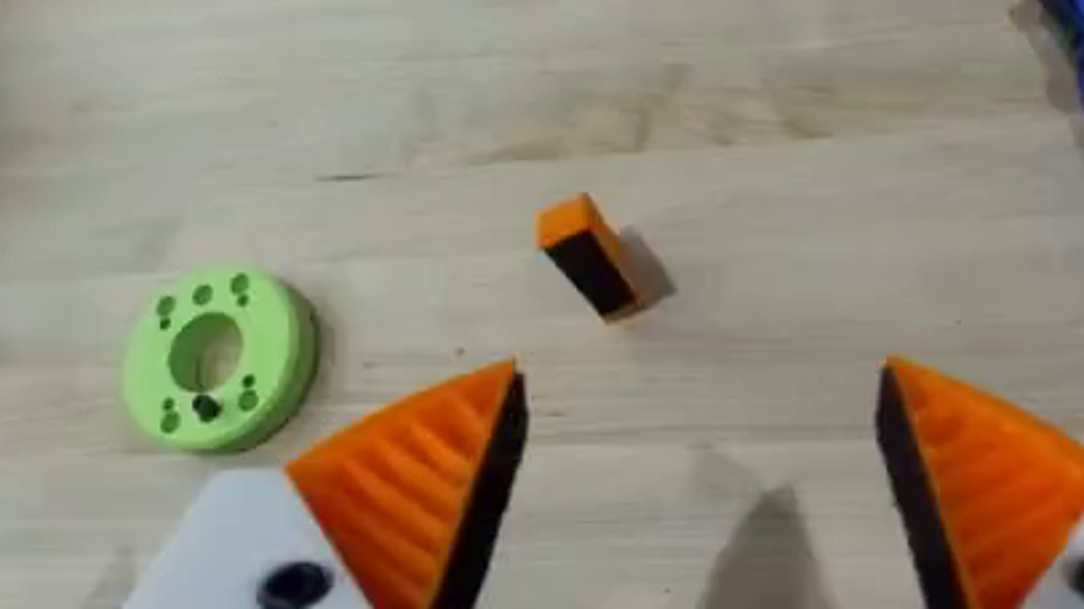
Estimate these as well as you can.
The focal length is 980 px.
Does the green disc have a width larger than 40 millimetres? Yes.
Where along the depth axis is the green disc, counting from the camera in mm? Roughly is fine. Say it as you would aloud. Four hundred sixty-one millimetres.
